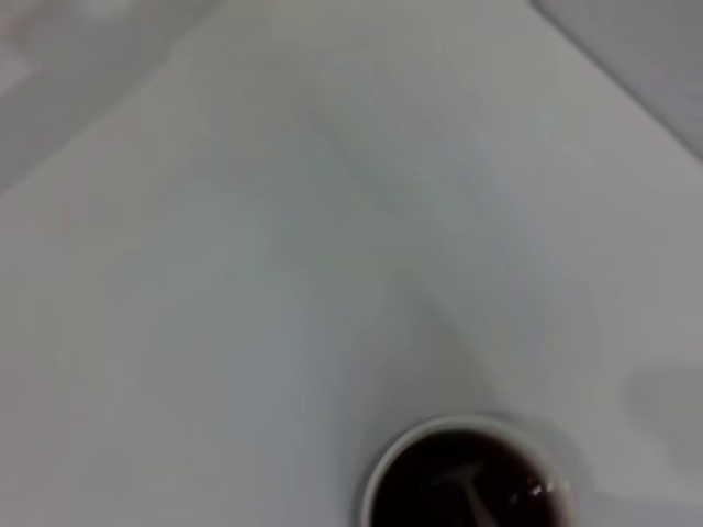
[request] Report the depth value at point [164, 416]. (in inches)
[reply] Approximately 13.2 inches.
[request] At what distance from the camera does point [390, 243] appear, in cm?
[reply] The depth is 37.1 centimeters.
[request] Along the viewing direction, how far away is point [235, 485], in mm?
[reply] Around 323 millimeters.
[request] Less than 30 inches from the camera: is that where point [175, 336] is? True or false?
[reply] True
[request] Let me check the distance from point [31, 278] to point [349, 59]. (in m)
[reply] About 0.227 meters.
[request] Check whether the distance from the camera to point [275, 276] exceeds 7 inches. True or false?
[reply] True
